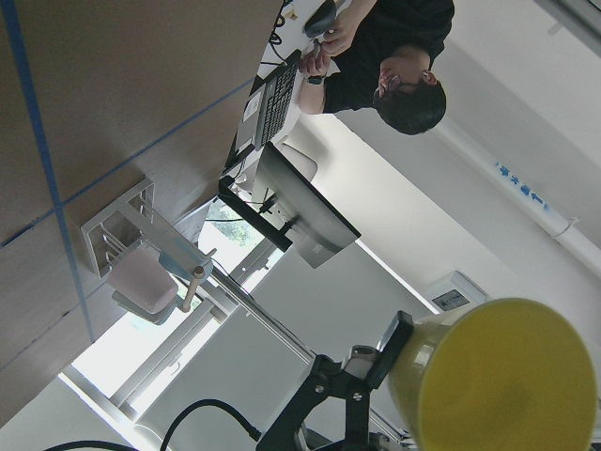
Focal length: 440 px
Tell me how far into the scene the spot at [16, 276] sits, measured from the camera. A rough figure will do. I'd estimate 0.6 m.
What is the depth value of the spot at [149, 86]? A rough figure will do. Around 0.5 m.
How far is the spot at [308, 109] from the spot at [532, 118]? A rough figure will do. I'd say 1.6 m.
